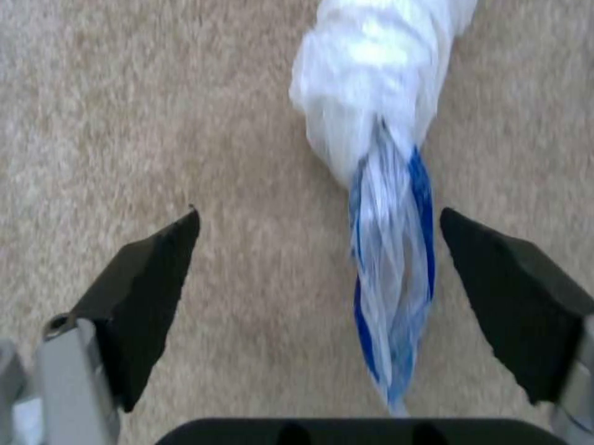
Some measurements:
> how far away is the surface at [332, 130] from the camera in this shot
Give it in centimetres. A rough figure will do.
12 centimetres.
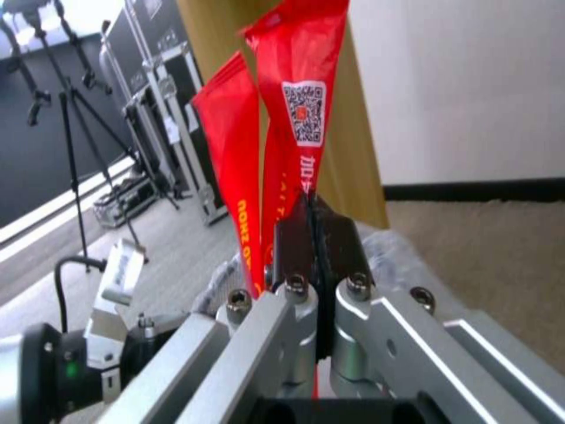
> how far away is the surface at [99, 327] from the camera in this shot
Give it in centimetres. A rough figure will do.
22 centimetres.
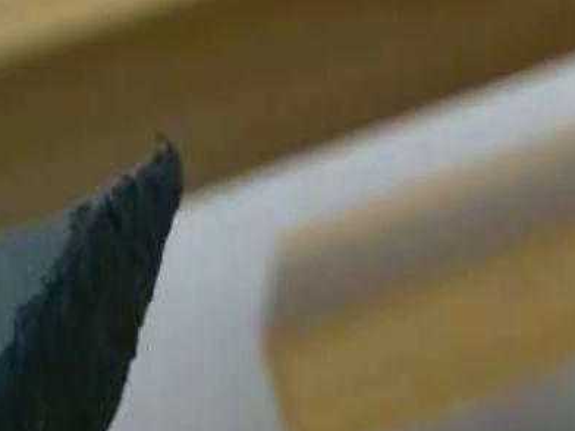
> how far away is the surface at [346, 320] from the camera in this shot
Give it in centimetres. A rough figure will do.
56 centimetres.
